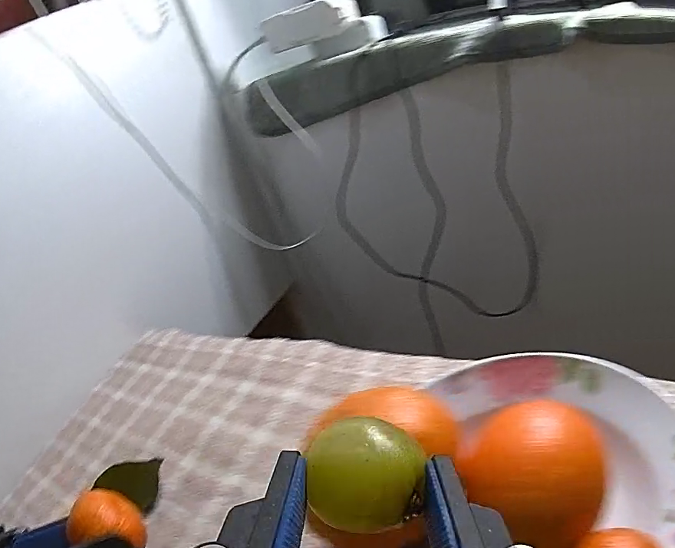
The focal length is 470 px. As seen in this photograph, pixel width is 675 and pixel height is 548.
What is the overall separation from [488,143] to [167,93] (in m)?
0.40

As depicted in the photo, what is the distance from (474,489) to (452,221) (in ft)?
1.39

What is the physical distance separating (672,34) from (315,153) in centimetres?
44.3

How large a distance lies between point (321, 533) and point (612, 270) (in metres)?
0.47

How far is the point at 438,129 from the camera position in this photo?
494 millimetres

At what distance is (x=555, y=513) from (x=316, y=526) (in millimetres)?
92

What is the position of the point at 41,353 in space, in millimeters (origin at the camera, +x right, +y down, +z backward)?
(-314, 72, -423)

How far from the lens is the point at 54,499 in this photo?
0.32 meters

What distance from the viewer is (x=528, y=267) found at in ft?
1.79

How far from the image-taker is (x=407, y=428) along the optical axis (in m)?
0.16

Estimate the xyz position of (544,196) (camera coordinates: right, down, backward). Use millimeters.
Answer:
(227, -92, -487)

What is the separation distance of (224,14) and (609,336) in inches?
27.78

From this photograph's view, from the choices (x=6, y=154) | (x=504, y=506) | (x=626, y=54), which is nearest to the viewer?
(x=504, y=506)

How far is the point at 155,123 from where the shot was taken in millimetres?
553

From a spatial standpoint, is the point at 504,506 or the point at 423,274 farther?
the point at 423,274

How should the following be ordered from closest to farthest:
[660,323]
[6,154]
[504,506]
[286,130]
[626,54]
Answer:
[504,506] → [626,54] → [6,154] → [660,323] → [286,130]

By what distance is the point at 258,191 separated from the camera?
2.313ft

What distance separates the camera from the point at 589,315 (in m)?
0.54

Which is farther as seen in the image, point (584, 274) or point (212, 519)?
point (584, 274)

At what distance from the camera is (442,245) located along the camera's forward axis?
1.880ft

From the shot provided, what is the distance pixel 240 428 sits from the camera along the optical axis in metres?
0.32

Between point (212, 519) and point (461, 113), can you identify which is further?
point (461, 113)

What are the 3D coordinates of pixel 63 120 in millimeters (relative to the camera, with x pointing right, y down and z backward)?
(-303, -182, -445)
